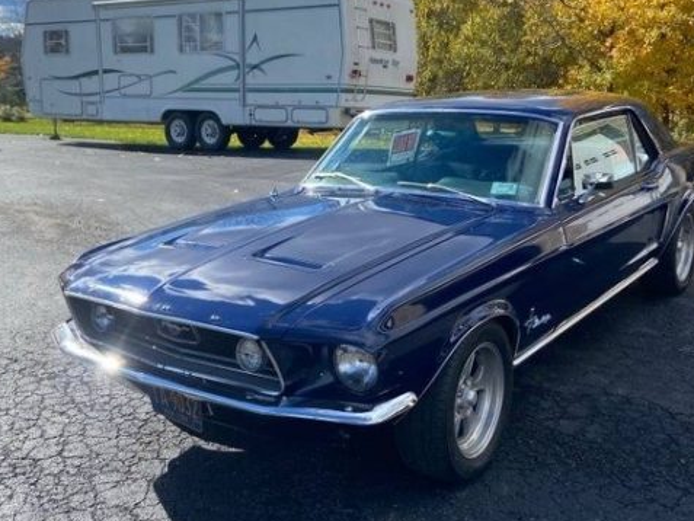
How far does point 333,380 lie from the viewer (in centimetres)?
268

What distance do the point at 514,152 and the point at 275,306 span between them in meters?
1.85

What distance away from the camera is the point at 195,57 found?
16.2 meters

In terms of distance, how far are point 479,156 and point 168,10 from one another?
13725mm

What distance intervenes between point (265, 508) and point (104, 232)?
5.71 m

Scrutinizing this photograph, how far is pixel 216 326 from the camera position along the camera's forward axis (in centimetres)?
275

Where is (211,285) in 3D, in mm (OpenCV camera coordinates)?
(-496, 94, 2966)

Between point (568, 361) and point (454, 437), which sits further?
point (568, 361)

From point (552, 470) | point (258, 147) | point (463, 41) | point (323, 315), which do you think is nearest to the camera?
point (323, 315)

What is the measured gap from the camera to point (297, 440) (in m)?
2.71

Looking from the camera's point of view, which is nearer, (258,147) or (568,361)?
(568,361)

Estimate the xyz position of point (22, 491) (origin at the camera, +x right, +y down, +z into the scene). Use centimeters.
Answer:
(-127, 90, 315)

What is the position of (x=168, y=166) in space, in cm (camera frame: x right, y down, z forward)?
(-305, -160, 1390)

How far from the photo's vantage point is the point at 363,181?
4.32 metres

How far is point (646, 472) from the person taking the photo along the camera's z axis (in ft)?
10.5

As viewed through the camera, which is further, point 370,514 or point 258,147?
point 258,147

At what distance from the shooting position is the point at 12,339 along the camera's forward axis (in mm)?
4882

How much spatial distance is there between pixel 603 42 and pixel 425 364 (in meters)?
21.0

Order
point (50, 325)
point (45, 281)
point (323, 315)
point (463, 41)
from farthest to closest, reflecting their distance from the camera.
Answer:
point (463, 41) > point (45, 281) > point (50, 325) > point (323, 315)

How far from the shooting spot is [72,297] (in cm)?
335

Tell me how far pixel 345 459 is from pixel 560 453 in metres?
0.92

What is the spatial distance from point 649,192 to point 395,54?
11540 mm

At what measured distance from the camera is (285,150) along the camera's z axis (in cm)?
1708
